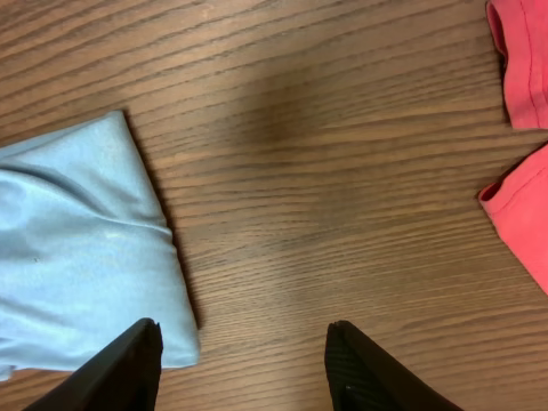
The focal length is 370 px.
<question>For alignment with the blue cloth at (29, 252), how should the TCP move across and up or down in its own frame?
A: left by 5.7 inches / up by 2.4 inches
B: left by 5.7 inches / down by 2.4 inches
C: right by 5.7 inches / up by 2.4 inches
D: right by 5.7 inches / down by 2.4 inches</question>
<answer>B: left by 5.7 inches / down by 2.4 inches</answer>
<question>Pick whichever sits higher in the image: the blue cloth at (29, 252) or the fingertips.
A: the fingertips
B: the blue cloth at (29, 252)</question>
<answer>B: the blue cloth at (29, 252)</answer>
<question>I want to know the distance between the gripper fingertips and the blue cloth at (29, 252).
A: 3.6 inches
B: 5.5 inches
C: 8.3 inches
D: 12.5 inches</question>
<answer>C: 8.3 inches</answer>
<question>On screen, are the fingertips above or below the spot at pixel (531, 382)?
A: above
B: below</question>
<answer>A: above</answer>
